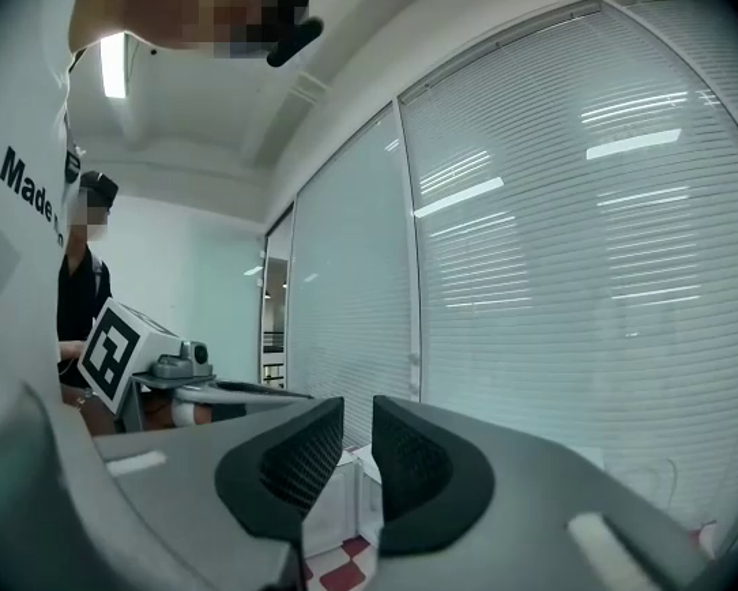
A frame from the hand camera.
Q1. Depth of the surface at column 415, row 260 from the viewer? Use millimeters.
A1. 699 millimeters.

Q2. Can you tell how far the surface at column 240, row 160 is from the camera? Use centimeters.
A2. 228.3 centimeters.

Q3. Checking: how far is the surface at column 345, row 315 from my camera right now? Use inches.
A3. 38.7 inches.

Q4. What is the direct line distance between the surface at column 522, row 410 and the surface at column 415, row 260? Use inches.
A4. 21.7 inches.

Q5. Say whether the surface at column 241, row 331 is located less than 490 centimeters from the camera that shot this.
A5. Yes.

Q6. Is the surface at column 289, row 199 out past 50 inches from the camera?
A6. Yes.

